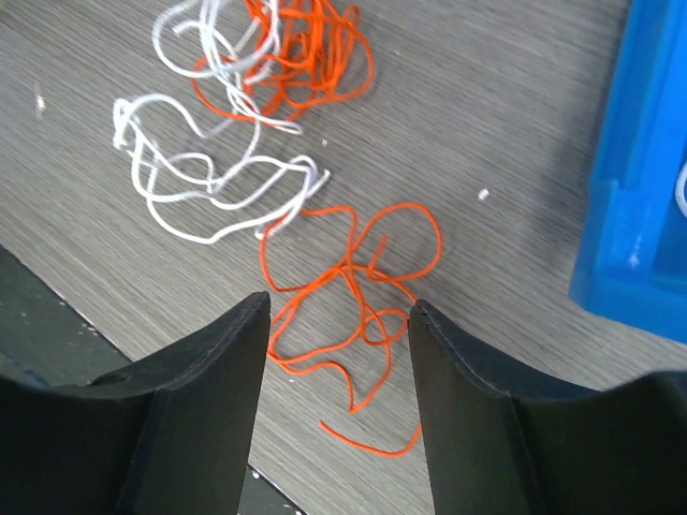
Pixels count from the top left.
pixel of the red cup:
red cup not found
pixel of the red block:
red block not found
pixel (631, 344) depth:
6.8 inches
